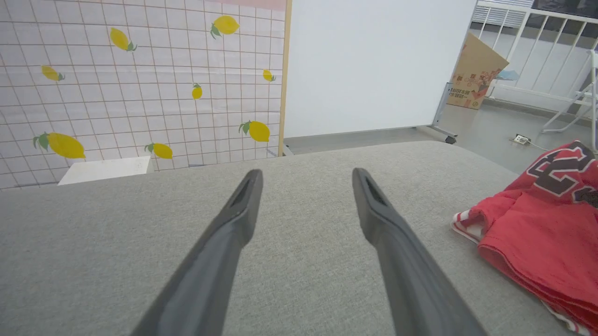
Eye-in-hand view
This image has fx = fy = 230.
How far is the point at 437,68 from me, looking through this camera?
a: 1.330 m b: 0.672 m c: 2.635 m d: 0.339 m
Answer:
a
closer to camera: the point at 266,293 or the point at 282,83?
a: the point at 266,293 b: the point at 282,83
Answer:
a
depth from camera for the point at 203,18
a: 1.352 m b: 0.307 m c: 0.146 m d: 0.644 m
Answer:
d
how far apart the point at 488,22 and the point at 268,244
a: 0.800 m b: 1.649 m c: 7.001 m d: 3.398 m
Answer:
d
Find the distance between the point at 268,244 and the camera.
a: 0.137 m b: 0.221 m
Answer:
b
